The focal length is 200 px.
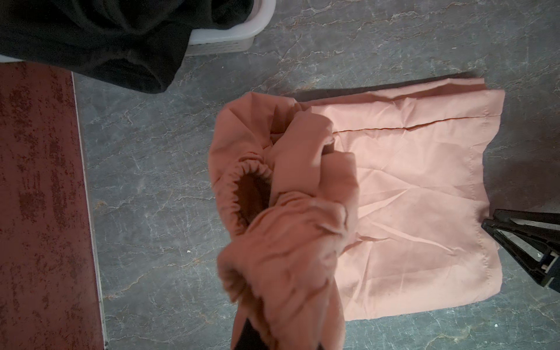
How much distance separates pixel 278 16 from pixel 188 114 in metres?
0.196

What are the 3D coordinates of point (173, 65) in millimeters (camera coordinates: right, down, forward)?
(-101, -98, 191)

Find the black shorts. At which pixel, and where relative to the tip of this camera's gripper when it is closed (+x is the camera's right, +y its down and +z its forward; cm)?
(91,39), offset (-15.9, -15.9, 7.5)

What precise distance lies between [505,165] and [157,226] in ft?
1.831

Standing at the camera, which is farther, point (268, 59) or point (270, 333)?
point (268, 59)

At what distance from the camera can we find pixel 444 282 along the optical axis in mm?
293

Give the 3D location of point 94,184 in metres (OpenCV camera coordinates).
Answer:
(-0.302, 0.017, 0.323)

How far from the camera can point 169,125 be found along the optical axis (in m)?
0.313

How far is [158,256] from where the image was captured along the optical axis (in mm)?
329

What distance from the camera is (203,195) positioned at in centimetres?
31.9

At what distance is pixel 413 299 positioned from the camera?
11.53 inches

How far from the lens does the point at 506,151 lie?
302 millimetres

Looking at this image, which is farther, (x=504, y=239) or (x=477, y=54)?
(x=477, y=54)

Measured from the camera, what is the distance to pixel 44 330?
299 mm

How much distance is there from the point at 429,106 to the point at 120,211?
0.499 meters

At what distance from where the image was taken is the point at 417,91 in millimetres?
290

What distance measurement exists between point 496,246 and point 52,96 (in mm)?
729
